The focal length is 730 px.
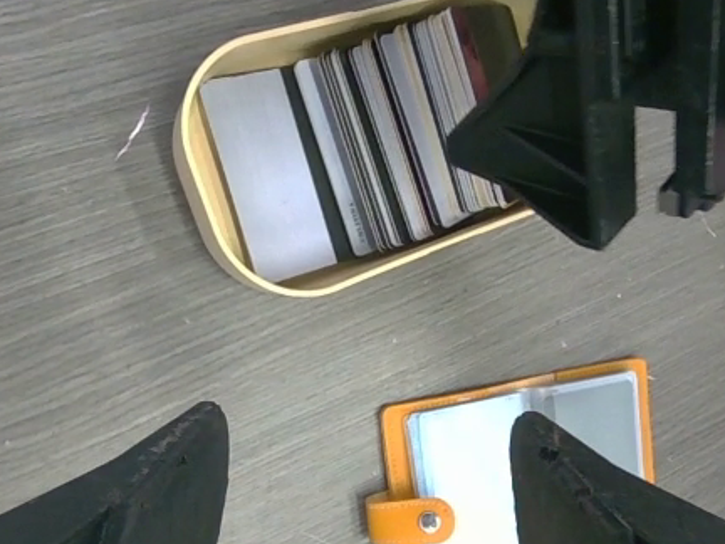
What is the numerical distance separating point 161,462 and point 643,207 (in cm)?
35.7

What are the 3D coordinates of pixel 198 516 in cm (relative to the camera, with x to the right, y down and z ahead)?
(-2.8, 4.1, 12.0)

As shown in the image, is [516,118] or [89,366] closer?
[516,118]

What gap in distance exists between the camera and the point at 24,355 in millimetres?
286

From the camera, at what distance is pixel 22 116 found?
0.945 feet

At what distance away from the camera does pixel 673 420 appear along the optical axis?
0.41 meters

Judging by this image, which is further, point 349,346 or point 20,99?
point 349,346

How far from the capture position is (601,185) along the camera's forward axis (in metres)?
0.21

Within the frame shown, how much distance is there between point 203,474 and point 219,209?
0.20 meters

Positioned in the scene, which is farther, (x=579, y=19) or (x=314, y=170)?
(x=314, y=170)

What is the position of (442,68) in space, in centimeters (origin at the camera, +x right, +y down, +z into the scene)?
(3.5, -8.7, 31.9)

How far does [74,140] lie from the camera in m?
0.29

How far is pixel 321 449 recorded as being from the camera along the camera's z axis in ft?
1.08

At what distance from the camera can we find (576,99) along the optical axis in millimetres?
214

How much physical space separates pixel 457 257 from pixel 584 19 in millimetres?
188

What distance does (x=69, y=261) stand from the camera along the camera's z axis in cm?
29.2

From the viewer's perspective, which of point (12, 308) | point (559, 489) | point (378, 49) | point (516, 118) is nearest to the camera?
point (559, 489)

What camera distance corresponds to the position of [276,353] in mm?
323

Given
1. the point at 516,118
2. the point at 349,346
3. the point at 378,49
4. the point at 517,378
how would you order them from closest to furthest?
the point at 516,118, the point at 378,49, the point at 349,346, the point at 517,378

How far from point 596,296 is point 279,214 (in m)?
0.18

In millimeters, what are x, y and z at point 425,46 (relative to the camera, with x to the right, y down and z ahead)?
(27, -96, 318)

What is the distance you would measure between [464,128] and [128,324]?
0.514 ft

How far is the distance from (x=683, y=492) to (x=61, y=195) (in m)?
0.37
